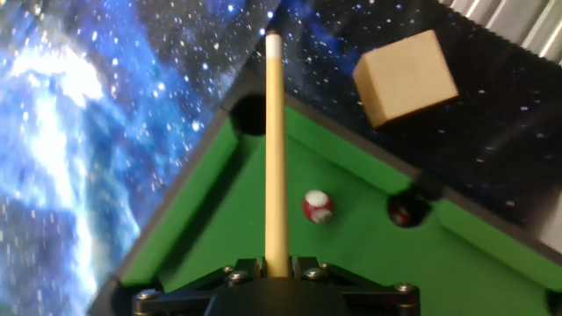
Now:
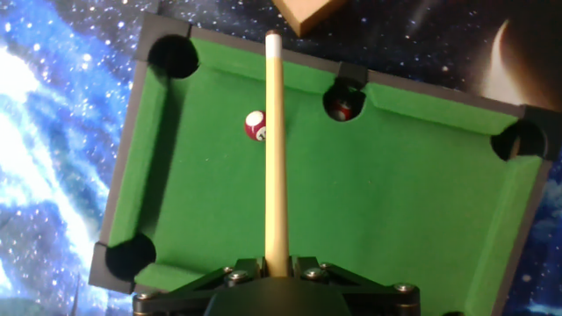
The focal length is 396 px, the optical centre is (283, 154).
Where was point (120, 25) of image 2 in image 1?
[204, 66]
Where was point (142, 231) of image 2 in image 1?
[160, 276]
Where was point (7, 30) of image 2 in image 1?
[93, 38]
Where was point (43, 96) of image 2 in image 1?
[103, 109]
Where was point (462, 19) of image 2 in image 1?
[536, 160]
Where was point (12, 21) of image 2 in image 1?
[101, 32]
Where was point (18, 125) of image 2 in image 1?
[68, 130]
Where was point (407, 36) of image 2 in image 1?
[479, 160]
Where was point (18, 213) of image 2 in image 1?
[33, 215]
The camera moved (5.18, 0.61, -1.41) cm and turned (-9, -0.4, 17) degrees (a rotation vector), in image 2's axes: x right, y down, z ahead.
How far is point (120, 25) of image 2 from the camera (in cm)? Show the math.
In image 1: (204, 66)
Lens distortion: small
With the camera's turn undone = (204, 66) rotated by (9, 0.4, -17) degrees = (171, 27)
Disparity in x = 171 - 120 = 51 px
Pixels from centre = 171 - 283 = -112 px
Depth = (focal length * move right - pixels from centre * move ahead) / disparity = (396 * 5.18 - (-112) * (-1.41)) / 51 = (2051.28 - 157.92) / 51 = 1893.36 / 51 = 37.1 cm
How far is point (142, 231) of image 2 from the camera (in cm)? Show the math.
In image 1: (160, 276)
Lens distortion: small
With the camera's turn undone = (160, 276) rotated by (9, 0.4, -17) degrees = (198, 240)
Disparity in x = 198 - 142 = 56 px
Pixels from centre = 198 - 283 = -85 px
Depth = (focal length * move right - pixels from centre * move ahead) / disparity = (396 * 5.18 - (-85) * (-1.41)) / 56 = (2051.28 - 119.85) / 56 = 1931.43 / 56 = 34.5 cm
